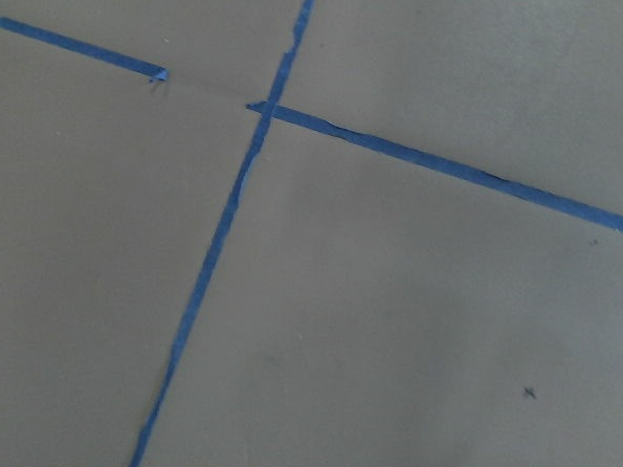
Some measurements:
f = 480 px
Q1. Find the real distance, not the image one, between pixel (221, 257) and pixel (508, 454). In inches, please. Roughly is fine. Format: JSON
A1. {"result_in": 9}

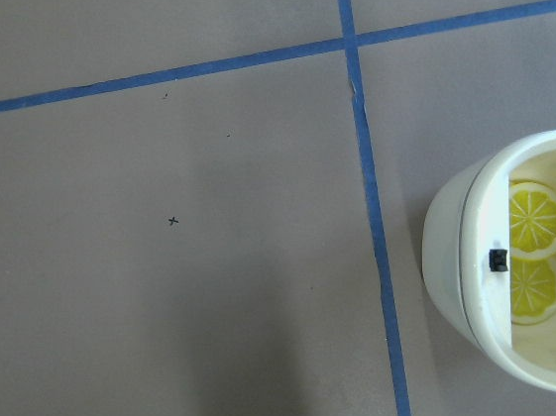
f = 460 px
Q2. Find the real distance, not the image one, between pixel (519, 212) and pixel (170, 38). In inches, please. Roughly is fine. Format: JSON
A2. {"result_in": 12}

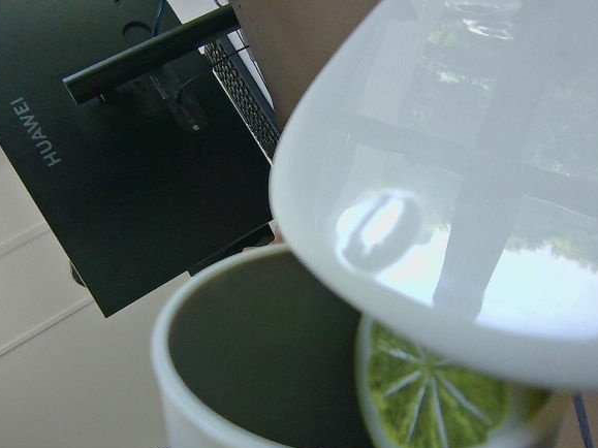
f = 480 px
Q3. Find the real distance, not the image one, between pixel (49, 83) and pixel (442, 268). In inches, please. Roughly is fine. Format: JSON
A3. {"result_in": 29}

